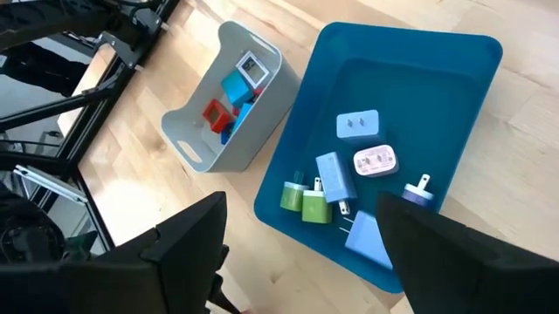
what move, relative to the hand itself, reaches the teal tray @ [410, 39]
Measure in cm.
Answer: 13.5 centimetres right, 6.5 centimetres up, 23.9 centimetres forward
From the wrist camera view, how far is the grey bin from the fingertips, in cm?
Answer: 28.2 centimetres
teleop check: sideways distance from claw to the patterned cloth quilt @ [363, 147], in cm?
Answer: I don't see a patterned cloth quilt.
